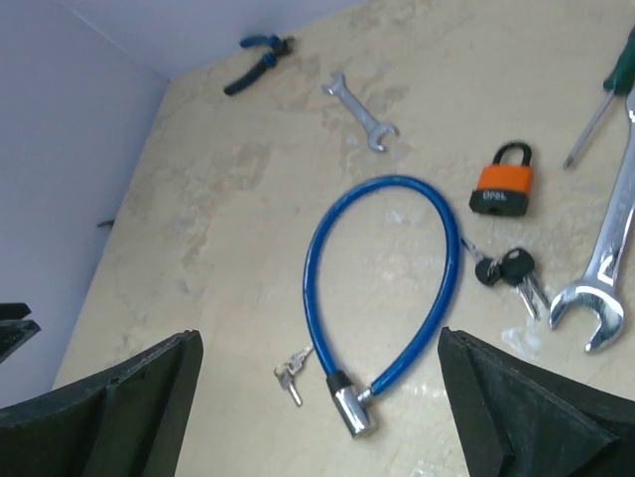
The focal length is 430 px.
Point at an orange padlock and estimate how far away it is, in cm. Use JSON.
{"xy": [501, 194], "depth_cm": 36.6}
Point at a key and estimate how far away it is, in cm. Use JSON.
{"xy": [288, 370], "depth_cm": 45.8}
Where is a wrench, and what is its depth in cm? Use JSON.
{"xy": [591, 292], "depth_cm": 31.5}
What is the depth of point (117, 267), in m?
0.758
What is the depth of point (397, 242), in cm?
43.8
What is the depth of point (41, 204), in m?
0.762
